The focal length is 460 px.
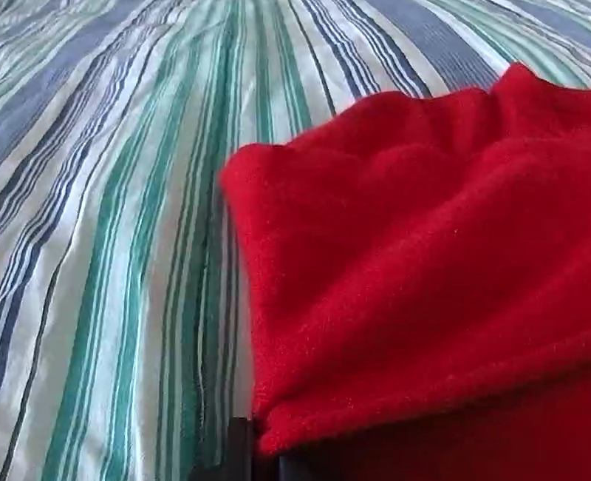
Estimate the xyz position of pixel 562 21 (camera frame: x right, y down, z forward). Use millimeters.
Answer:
(313, -268, 423)

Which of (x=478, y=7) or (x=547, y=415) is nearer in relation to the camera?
(x=547, y=415)

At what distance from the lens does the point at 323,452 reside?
0.102 meters

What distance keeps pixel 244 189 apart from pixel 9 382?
4.18 inches

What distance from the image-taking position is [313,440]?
98 millimetres

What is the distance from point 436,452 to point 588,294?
0.233 ft

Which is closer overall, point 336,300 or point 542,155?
point 336,300

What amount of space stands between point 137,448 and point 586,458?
0.125 m

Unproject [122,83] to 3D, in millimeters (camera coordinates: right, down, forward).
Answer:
(-118, -114, 291)

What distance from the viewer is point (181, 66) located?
296mm

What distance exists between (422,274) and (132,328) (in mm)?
90

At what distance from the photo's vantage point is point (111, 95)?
0.277 m

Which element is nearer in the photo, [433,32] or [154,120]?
[154,120]

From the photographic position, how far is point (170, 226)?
17.1 cm

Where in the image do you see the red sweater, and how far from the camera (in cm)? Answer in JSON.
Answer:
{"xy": [484, 266], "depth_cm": 12.9}

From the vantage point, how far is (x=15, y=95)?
1.041 feet

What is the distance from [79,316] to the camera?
0.141 metres

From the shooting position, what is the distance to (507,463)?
9.9 cm
